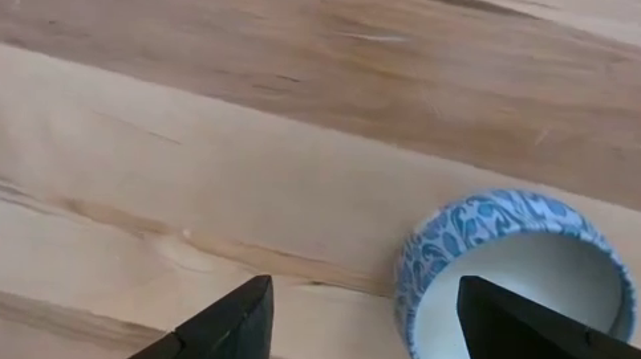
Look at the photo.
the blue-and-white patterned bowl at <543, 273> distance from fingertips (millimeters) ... 51
